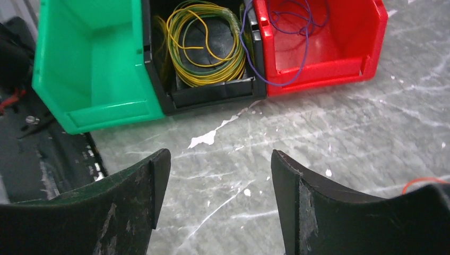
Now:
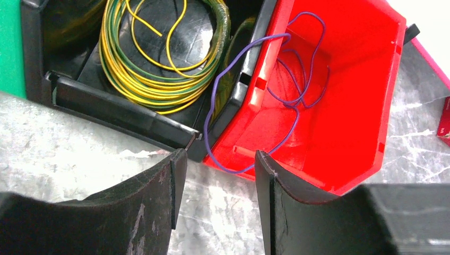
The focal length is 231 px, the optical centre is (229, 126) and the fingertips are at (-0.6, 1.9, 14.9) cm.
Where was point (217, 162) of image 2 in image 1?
[273, 83]
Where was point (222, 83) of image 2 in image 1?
[244, 38]
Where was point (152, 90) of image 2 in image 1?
[217, 78]
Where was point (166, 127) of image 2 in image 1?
[234, 86]
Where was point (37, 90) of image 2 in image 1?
[166, 104]
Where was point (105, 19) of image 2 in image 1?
[173, 60]
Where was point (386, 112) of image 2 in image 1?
out of view
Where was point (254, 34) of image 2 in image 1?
[245, 4]
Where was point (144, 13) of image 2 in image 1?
[187, 44]
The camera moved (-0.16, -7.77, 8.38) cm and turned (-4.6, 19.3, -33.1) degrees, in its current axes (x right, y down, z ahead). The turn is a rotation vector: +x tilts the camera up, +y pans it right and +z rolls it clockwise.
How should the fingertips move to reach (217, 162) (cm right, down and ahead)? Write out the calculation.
In image 1: (273, 83)
Lens distortion: small
Corrected for the turn = (273, 83) rotated by (4.6, -19.3, 33.1) degrees = (220, 75)
Disparity in y = 75 - 162 = -87 px
Pixels from centre = 75 - 126 = -51 px
Depth = (focal length * move down - pixels from centre * move ahead) / disparity = (231 * (-7.77) - (-51) * 8.38) / (-87) = (-1794.87 - (-427.38)) / (-87) = -1367.49 / (-87) = 15.7 cm
Right of the camera = (x - centre x) * depth / focal length = (217 - 229) * 15.7 / 231 = -0.8 cm
Down from the camera = (y - centre y) * depth / focal length = (162 - 126) * 15.7 / 231 = 2.4 cm
Offset = (right, down, depth) - fingertips = (-0.8, 2.4, 15.7) - (-0.6, 1.9, 14.9) = (-0.2, 0.5, 0.8) cm
Between the fingers? yes
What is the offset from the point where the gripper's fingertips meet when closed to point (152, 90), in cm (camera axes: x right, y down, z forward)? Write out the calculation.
In image 1: (217, 78)
Lens distortion: small
Corrected for the turn = (217, 78) rotated by (4.6, -19.3, 33.1) degrees = (175, 34)
Disparity in y = 34 - 90 = -56 px
Pixels from centre = 34 - 126 = -92 px
Depth = (focal length * move down - pixels from centre * move ahead) / disparity = (231 * (-7.77) - (-92) * 8.38) / (-56) = (-1794.87 - (-770.96)) / (-56) = -1023.91 / (-56) = 18.3 cm
Right of the camera = (x - centre x) * depth / focal length = (152 - 229) * 18.3 / 231 = -6.1 cm
Down from the camera = (y - centre y) * depth / focal length = (90 - 126) * 18.3 / 231 = -2.9 cm
Offset = (right, down, depth) - fingertips = (-6.1, -2.9, 18.3) - (-0.6, 1.9, 14.9) = (-5.5, -4.8, 3.4) cm
Between the fingers? no
